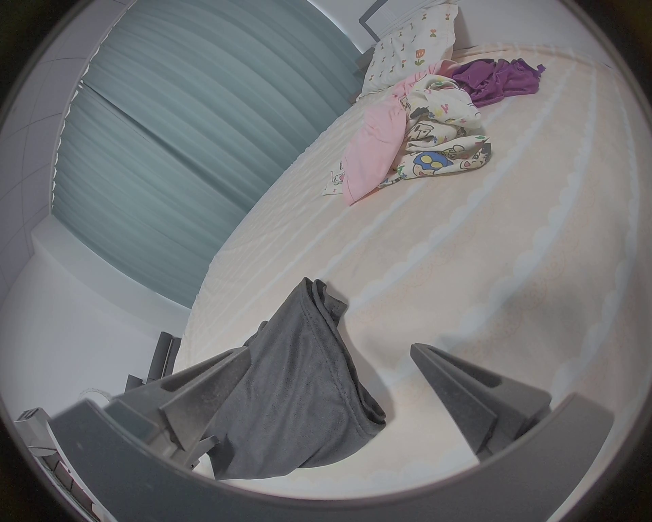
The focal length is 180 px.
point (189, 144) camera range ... 40 in
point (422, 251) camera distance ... 6 in
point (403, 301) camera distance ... 6 in
